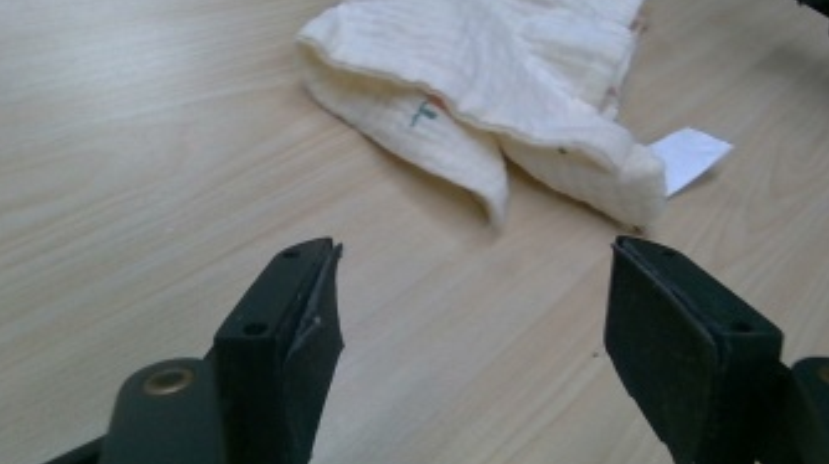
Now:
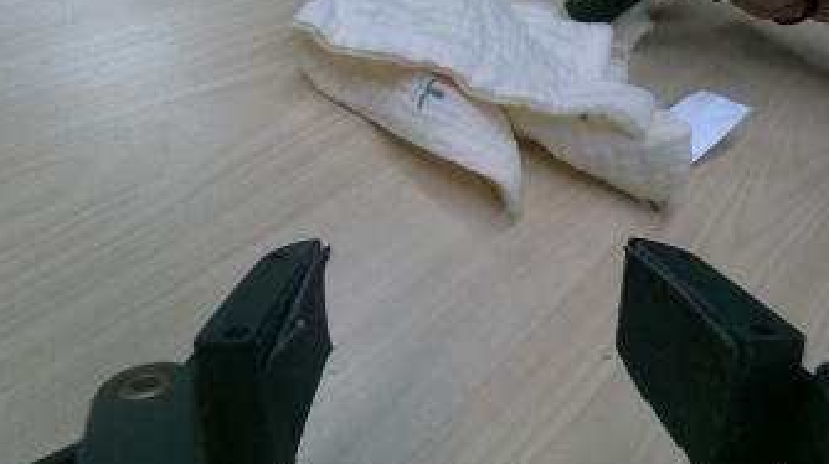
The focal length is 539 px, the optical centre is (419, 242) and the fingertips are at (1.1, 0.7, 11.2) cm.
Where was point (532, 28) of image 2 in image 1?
[531, 56]
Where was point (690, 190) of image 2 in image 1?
[671, 217]
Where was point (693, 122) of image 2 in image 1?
[671, 159]
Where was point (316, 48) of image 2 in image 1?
[317, 62]
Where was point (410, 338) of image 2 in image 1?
[403, 337]
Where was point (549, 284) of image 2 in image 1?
[534, 294]
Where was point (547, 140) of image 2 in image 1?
[529, 165]
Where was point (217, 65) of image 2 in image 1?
[231, 73]
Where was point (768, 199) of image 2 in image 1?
[745, 229]
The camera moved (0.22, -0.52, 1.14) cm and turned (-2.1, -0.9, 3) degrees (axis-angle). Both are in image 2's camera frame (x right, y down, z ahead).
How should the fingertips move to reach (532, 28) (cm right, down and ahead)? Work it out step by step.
In image 1: (531, 56)
Lens distortion: small
Without the rotation = (531, 56) rotated by (2.1, 0.9, -3) degrees = (531, 27)
Shift in x = 531 - 532 = -1 px, too small to triangulate
Depth by eye: about 27.1 cm
Right of the camera = (x - centre x) * depth / focal length = (532 - 419) * 27.1 / 539 = 5.7 cm
Down from the camera = (y - centre y) * depth / focal length = (28 - 242) * 27.1 / 539 = -10.8 cm
From the fingertips = (right, down, depth) - fingertips = (5.7, -10.8, 27.1) - (1.1, 0.7, 11.2) = (4.6, -11.5, 15.9) cm
Between the fingers? no
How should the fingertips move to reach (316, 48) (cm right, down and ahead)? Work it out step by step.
In image 1: (317, 62)
Lens distortion: small
Without the rotation = (317, 62) rotated by (2.1, 0.9, -3) degrees = (315, 46)
Shift in y = 46 - 48 = -2 px, too small to triangulate
Depth by eye: about 21.7 cm
Right of the camera = (x - centre x) * depth / focal length = (316 - 419) * 21.7 / 539 = -4.1 cm
Down from the camera = (y - centre y) * depth / focal length = (48 - 242) * 21.7 / 539 = -7.8 cm
From the fingertips = (right, down, depth) - fingertips = (-4.1, -7.8, 21.7) - (1.1, 0.7, 11.2) = (-5.2, -8.5, 10.5) cm
Between the fingers? no
